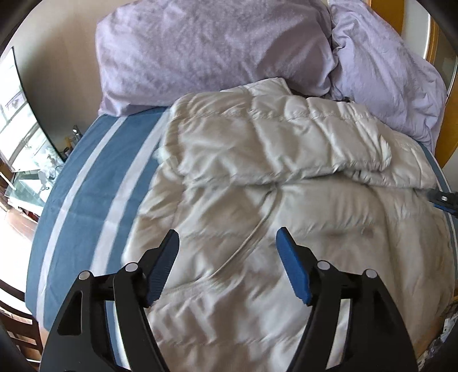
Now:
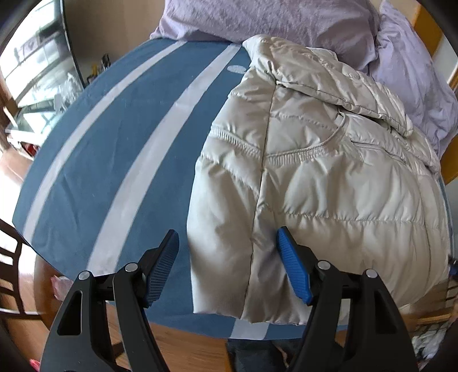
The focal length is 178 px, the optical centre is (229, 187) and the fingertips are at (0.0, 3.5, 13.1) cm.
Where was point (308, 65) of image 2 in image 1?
[220, 139]
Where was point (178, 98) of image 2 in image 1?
[107, 216]
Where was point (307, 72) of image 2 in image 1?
[215, 155]
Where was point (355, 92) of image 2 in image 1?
[296, 148]
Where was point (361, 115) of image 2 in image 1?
[306, 179]
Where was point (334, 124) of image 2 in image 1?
[258, 214]
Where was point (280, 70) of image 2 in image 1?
[183, 166]
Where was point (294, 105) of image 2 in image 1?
[197, 214]
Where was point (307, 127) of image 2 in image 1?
[201, 252]
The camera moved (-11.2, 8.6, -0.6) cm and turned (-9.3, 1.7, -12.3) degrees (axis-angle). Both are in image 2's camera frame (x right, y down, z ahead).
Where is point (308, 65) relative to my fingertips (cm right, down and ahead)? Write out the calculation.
Same point in image 1: (220, 139)
Lens distortion: too large to triangulate
Depth by eye ≈ 19.7 cm
Right of the camera ≈ 11.6 cm
Down from the camera ≈ -17.9 cm
From the fingertips = (right, down, depth) − fingertips = (11.6, -17.9, 19.7) − (0.0, 3.5, 13.1) = (11.6, -21.4, 6.6) cm
Is that point where the fingertips would close? no
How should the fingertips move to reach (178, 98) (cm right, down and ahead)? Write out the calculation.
Same point in image 1: (107, 216)
Lens distortion: too large to triangulate
Depth by eye ≈ 21.4 cm
Right of the camera ≈ -6.9 cm
Down from the camera ≈ -12.1 cm
From the fingertips = (right, down, depth) − fingertips = (-6.9, -12.1, 21.4) − (0.0, 3.5, 13.1) = (-6.9, -15.6, 8.3) cm
Is that point where the fingertips would close? no
